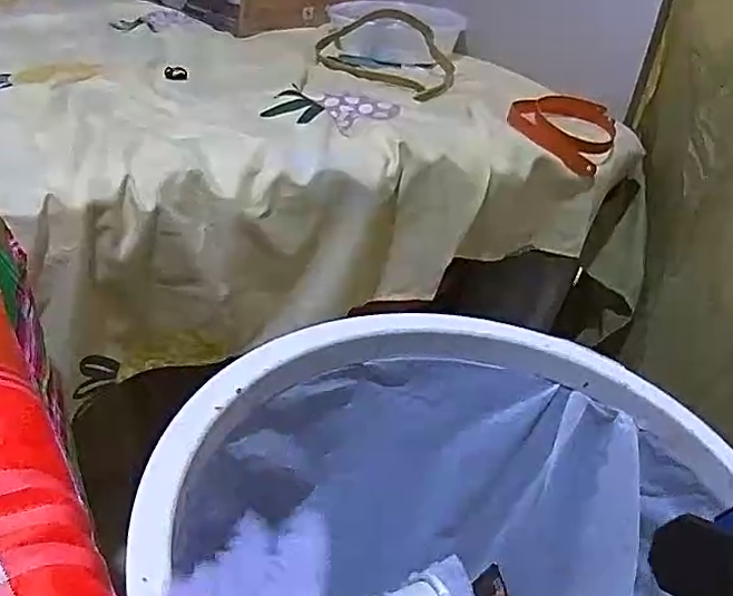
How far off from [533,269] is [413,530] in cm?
76.3

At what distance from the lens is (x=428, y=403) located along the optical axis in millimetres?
291

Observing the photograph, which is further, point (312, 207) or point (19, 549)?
point (312, 207)

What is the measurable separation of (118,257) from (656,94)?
0.817 m

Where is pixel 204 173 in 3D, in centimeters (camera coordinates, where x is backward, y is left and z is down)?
(-58.0, 13.8, -11.2)

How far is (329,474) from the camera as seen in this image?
0.280 metres

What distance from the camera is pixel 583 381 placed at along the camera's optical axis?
0.290 metres

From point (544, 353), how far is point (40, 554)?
8.51 inches

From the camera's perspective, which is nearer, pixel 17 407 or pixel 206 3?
pixel 17 407

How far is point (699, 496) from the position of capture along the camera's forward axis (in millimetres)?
261

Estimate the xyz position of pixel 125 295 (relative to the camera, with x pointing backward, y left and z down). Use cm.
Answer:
(-55.5, 20.2, -0.7)

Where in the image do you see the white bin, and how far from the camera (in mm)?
(551, 352), 291 mm

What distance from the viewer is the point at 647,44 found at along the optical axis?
0.944 m

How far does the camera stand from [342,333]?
0.269 metres

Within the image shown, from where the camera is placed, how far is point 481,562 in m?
0.300

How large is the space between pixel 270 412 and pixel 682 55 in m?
0.907

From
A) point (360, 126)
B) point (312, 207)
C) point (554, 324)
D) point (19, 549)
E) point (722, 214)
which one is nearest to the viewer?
point (19, 549)

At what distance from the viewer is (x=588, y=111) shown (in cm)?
91.9
